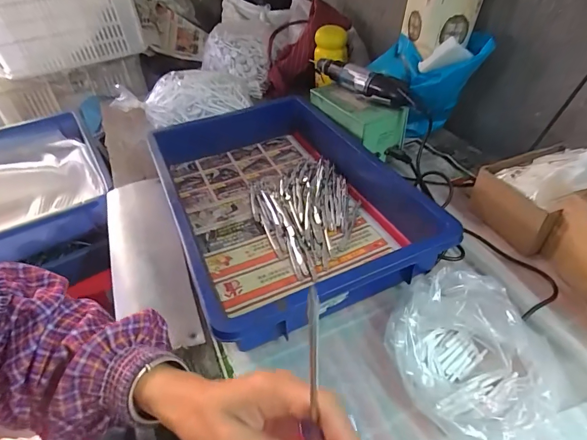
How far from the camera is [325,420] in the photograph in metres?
0.204

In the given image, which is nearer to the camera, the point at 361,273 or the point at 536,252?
the point at 361,273

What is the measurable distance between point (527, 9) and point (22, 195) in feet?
3.103

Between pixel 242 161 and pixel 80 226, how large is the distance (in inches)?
12.06

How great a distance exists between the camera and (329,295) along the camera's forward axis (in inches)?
14.13

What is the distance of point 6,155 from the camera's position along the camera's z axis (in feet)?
2.795

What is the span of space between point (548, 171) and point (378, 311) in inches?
10.68

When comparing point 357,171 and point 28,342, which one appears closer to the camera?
point 28,342

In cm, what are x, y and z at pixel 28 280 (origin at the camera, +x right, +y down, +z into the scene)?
(-24.3, 5.6, 33.8)

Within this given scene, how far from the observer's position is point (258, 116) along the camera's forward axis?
676 millimetres

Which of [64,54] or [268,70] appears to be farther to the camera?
[64,54]

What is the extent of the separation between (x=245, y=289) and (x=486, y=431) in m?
0.277

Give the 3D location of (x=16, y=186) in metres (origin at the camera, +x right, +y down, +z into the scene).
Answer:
(-0.559, -0.067, 0.748)

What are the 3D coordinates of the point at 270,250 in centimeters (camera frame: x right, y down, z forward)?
(-3.1, 4.1, 49.4)

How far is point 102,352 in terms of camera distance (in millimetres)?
284

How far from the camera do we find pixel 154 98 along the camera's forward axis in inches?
28.91

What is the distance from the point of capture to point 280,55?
879 millimetres

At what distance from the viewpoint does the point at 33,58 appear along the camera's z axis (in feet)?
3.353

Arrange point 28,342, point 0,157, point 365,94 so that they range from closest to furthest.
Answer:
1. point 28,342
2. point 365,94
3. point 0,157

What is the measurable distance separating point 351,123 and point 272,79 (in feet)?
1.197

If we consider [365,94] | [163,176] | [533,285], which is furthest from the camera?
[365,94]

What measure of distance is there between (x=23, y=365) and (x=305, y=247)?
31.3cm

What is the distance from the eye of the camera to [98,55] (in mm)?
1089
